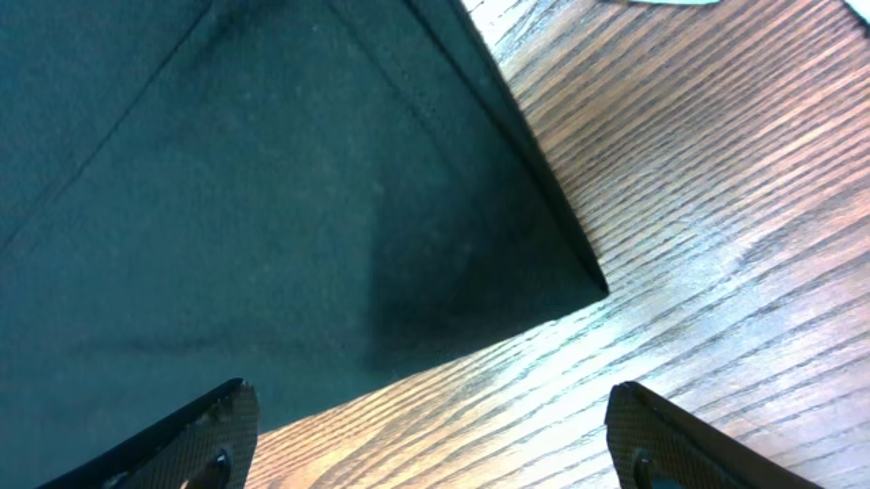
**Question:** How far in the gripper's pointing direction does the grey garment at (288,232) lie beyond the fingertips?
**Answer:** The approach depth from the fingertips to the grey garment at (288,232) is about 2.9 inches.

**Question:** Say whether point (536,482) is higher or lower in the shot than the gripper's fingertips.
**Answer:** In the shot, point (536,482) appears lower than the gripper's fingertips.

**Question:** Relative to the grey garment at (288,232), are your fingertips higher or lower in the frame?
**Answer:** In the frame, the fingertips appear lower than the grey garment at (288,232).

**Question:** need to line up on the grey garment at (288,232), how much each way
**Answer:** The sideways and vertical offset from the gripper's axis to the grey garment at (288,232) is 2.0 inches to the left and 0.3 inches up.

